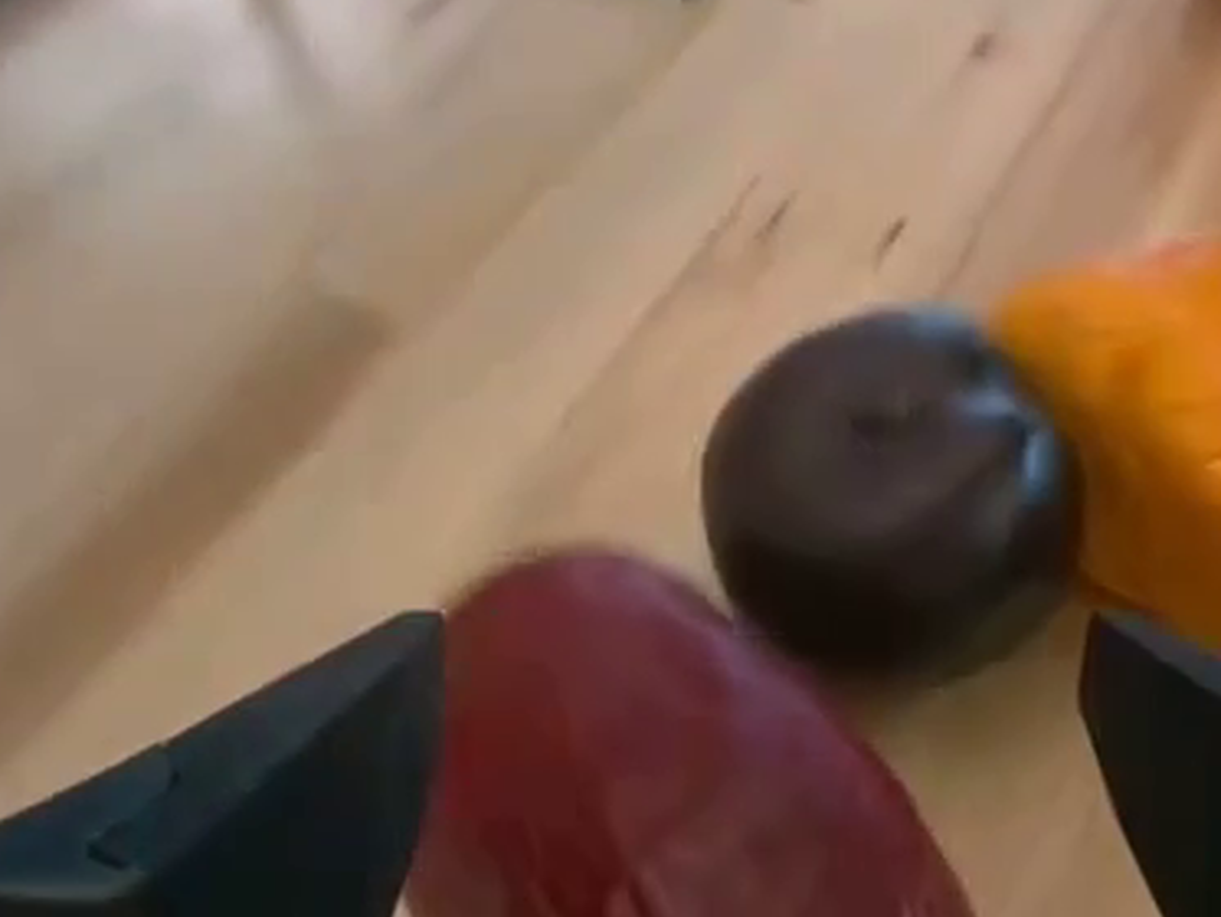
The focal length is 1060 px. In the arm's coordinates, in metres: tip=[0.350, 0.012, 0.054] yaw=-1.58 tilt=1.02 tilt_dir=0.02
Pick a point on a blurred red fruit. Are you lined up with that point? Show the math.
Blurred red fruit: at (679, 826)
Where the gripper would land if lowered vertically: (784, 726)
Error right in the picture ≈ -0.012 m
Error up in the picture ≈ -0.012 m
Picture right, in the arm's axes = (cos(yaw), sin(yaw)) = (cos(-1.58), sin(-1.58)) = (-0.009, -1.000)
Picture up, in the arm's axes = (-sin(yaw), cos(yaw)) = (1.000, -0.009)
Move = error right × picture right + error up × picture up = -0.012 × (-0.009, -1.000) + (-0.012) × (1.000, -0.009) = (-0.012, 0.012) m
Target = tip + move = (0.350, 0.012) + (-0.012, 0.012) = (0.338, 0.024) m
Distance to move = √((-0.012)² + 0.012²) = 0.017 m
Lined up (within 0.02 m)? 0.017 < 0.02, so yes
